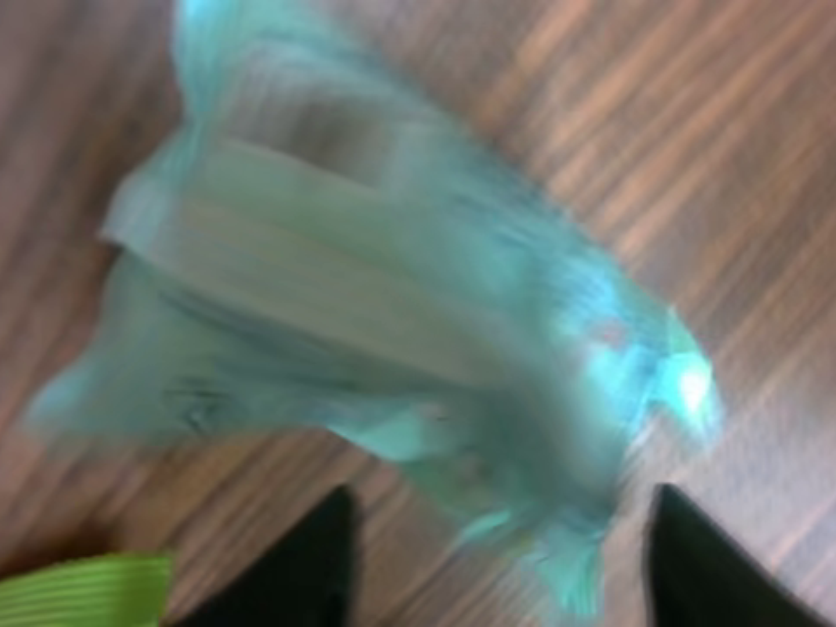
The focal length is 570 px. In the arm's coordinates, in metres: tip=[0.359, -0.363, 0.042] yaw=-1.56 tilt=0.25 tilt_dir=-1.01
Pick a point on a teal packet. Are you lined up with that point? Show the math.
Teal packet: pixel (359, 289)
Going straight down, the gripper lands at: (454, 404)
Error right in the picture ≈ -0.020 m
Error up in the picture ≈ 0.029 m
Picture right, in the arm's axes = (cos(yaw), sin(yaw)) = (cos(-1.56), sin(-1.56)) = (0.011, -1.000)
Picture up, in the arm's axes = (-sin(yaw), cos(yaw)) = (1.000, 0.011)
Move = error right * picture right + error up * picture up = -0.020 * (0.011, -1.000) + 0.029 * (1.000, 0.011) = (0.029, 0.020) m
New position = tip + move = (0.359, -0.363) + (0.029, 0.020) = (0.388, -0.343) m
Length of the move = sqrt(0.029^2 + 0.020^2) = 0.035 m
Lined up (within 0.02 m)? 0.035 >= 0.02, so no
